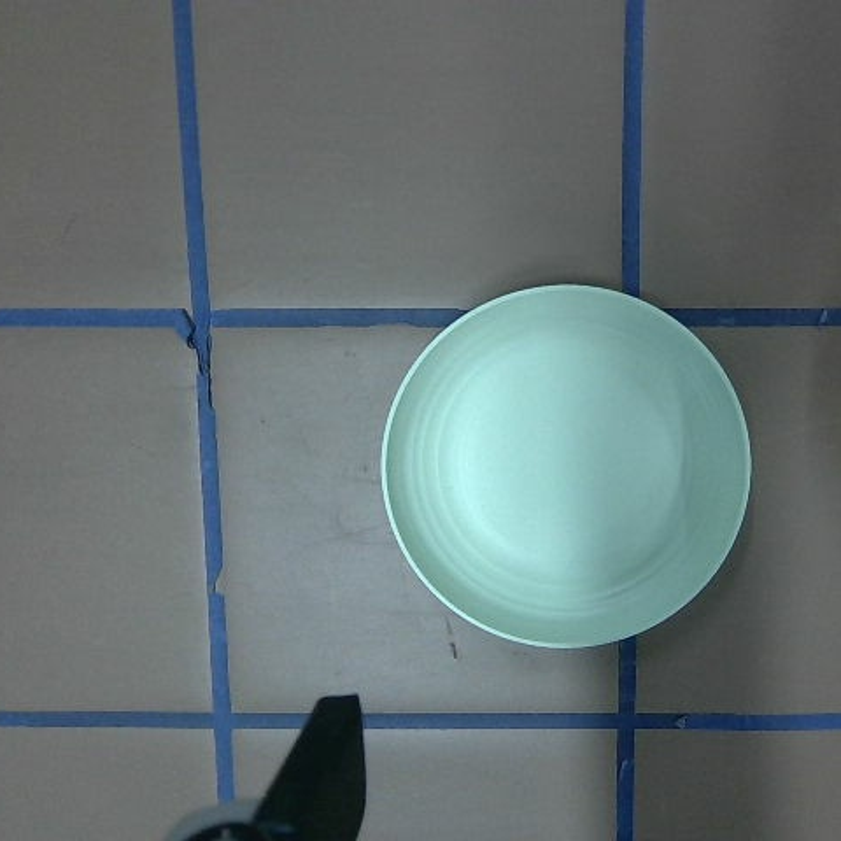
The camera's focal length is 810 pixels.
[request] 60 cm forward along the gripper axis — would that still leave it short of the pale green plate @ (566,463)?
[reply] No.
